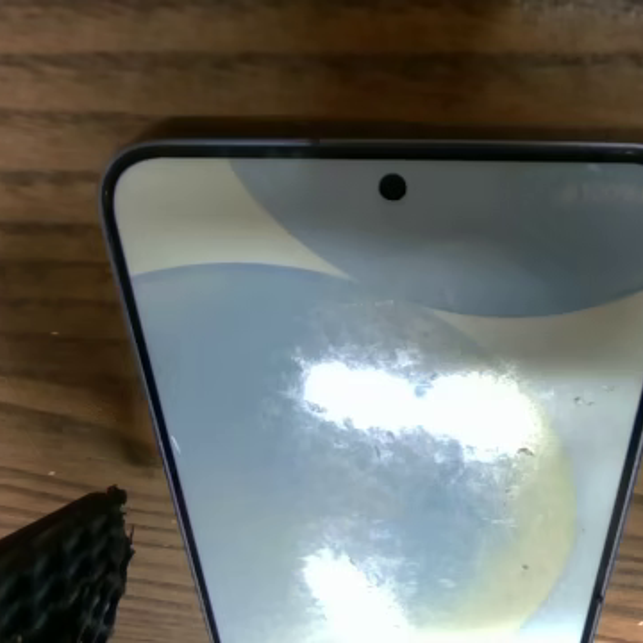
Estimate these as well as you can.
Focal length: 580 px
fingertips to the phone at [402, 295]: 4.0 centimetres
